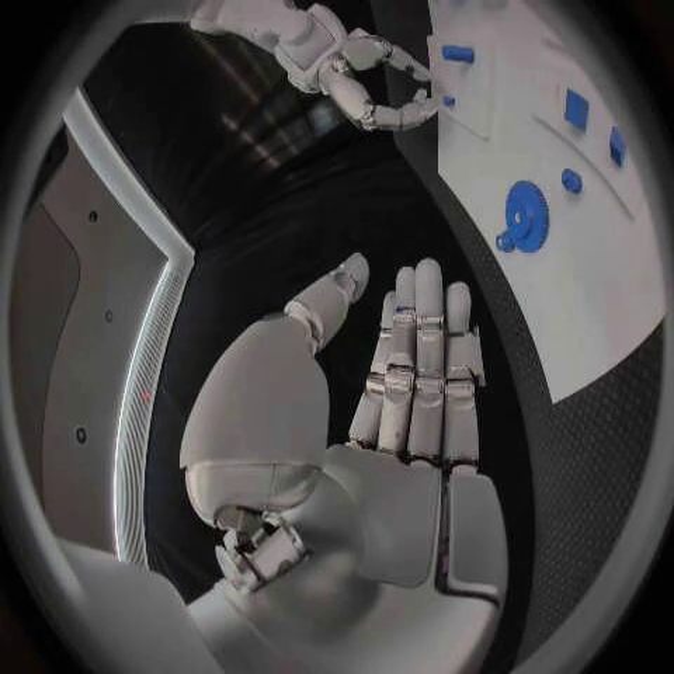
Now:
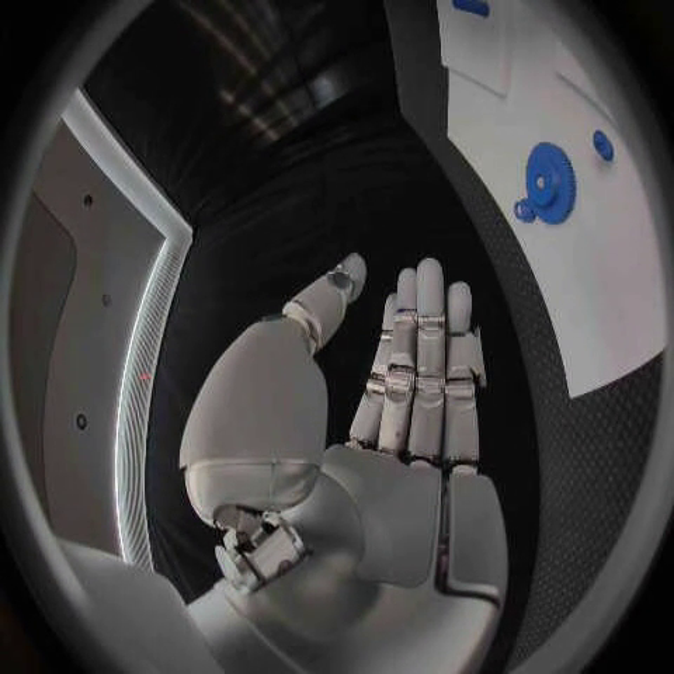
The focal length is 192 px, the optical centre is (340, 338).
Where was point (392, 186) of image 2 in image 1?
[387, 213]
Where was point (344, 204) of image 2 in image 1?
[342, 231]
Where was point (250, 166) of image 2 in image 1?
[251, 192]
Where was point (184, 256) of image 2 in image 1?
[186, 278]
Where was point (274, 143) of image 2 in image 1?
[275, 171]
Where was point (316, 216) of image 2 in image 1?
[316, 243]
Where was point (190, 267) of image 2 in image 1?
[191, 289]
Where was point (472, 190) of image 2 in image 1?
[460, 220]
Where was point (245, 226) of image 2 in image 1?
[246, 251]
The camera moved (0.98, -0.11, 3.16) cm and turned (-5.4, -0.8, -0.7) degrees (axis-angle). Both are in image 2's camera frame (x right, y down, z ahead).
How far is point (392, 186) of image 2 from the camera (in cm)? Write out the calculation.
In image 1: (387, 213)
Lens distortion: too large to triangulate
Depth by eye ≈ 72.3 cm
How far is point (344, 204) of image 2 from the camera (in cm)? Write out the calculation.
In image 1: (342, 231)
Lens distortion: too large to triangulate
Depth by eye ≈ 77.4 cm
